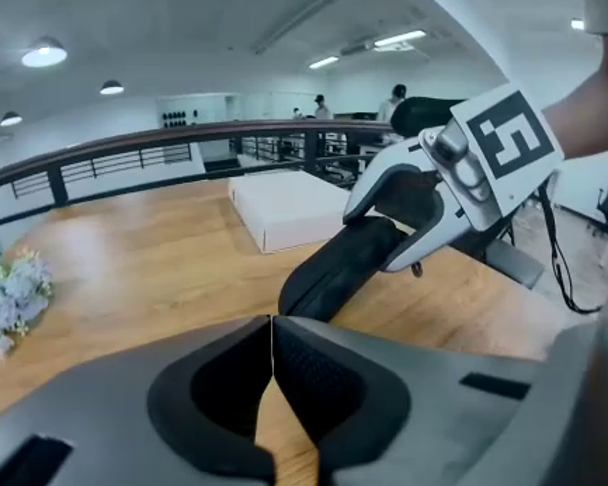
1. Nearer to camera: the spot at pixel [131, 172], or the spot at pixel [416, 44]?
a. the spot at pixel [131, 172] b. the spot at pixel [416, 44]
b
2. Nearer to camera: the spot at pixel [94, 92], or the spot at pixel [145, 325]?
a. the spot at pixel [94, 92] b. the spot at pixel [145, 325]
b
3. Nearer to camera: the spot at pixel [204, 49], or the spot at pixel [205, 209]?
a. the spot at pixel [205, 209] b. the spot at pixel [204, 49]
a
